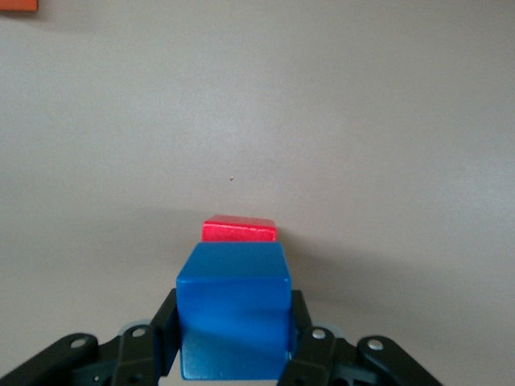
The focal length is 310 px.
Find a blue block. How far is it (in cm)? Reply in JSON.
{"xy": [233, 285], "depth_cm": 12.9}
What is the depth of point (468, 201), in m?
0.299
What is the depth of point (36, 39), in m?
0.299
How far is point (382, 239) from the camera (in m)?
0.301
